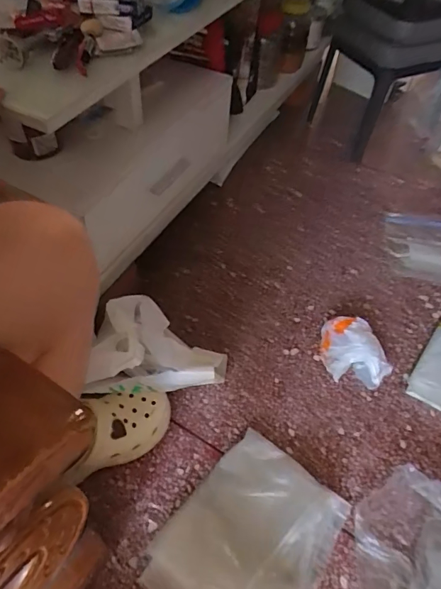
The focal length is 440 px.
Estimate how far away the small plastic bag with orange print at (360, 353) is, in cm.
81.4
